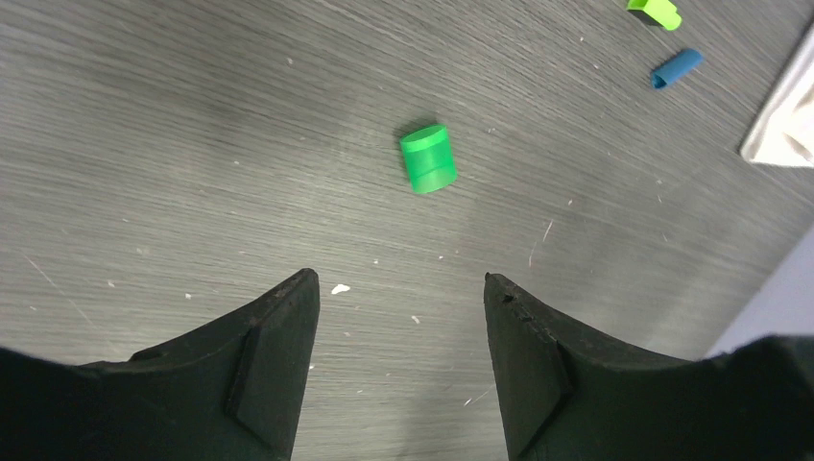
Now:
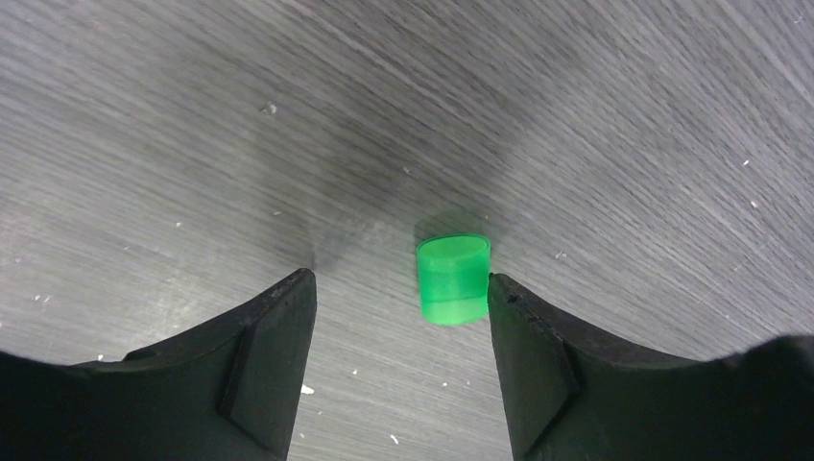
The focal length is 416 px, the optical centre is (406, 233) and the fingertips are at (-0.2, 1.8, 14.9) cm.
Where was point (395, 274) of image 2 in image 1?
[388, 169]
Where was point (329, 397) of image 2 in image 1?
[361, 290]
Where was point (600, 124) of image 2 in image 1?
[489, 30]
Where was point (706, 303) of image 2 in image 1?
[592, 146]
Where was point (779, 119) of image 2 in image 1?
[590, 7]
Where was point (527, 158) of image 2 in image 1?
[453, 63]
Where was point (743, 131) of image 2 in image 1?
[572, 18]
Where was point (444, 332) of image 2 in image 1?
[431, 210]
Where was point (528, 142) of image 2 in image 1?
[450, 52]
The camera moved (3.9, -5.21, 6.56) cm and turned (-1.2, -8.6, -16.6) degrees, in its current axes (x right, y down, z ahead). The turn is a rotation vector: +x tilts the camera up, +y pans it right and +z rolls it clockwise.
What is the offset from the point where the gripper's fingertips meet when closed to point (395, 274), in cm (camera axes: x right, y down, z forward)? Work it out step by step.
In image 1: (388, 169)
Lens distortion: small
With the camera's turn undone = (388, 169) rotated by (1.2, 8.6, 16.6) degrees = (470, 166)
Parallax in y = 166 - 274 = -108 px
Pixels from centre = 166 - 233 = -67 px
Depth = (focal length · move down - pixels from centre · move ahead) / parallax = (416 · (-5.21) - (-67) · 6.56) / (-108) = (-2167.36 - (-439.52)) / (-108) = -1727.84 / (-108) = 16.0 cm
Right of the camera = (x - centre x) · depth / focal length = (395 - 406) · 16.0 / 416 = -0.4 cm
Down from the camera = (y - centre y) · depth / focal length = (274 - 233) · 16.0 / 416 = 1.6 cm
Offset = (right, down, depth) - fingertips = (-0.4, 1.6, 16.0) - (-0.2, 1.8, 14.9) = (-0.2, -0.2, 1.1) cm
Would closing now pinch that exact spot? maybe
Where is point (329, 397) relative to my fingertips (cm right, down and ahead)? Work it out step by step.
In image 1: (361, 290)
Lens distortion: small
With the camera's turn undone = (361, 290) rotated by (1.2, 8.6, 16.6) degrees = (410, 275)
Parallax in y = 275 - 397 = -122 px
Pixels from centre = 275 - 233 = 42 px
Depth = (focal length · move down - pixels from centre · move ahead) / parallax = (416 · (-5.21) - 42 · 6.56) / (-122) = (-2167.36 - 275.52) / (-122) = -2442.88 / (-122) = 20.0 cm
Right of the camera = (x - centre x) · depth / focal length = (329 - 406) · 20.0 / 416 = -3.7 cm
Down from the camera = (y - centre y) · depth / focal length = (397 - 233) · 20.0 / 416 = 7.9 cm
Offset = (right, down, depth) - fingertips = (-3.7, 7.9, 20.0) - (-0.2, 1.8, 14.9) = (-3.5, 6.1, 5.1) cm
Would closing now pinch that exact spot? no
